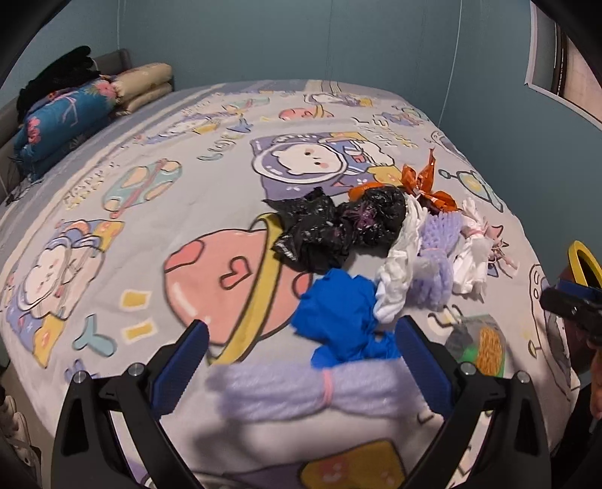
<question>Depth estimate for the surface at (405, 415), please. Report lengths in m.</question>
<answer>0.132 metres</answer>
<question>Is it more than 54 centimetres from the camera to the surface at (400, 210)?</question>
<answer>no</answer>
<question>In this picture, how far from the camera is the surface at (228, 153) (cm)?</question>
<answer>40.5 centimetres</answer>
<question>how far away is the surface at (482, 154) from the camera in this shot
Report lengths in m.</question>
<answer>0.821 metres</answer>
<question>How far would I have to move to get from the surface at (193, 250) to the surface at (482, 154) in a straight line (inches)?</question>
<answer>51.2 inches</answer>
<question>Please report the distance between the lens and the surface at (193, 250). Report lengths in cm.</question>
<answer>24.1 centimetres</answer>
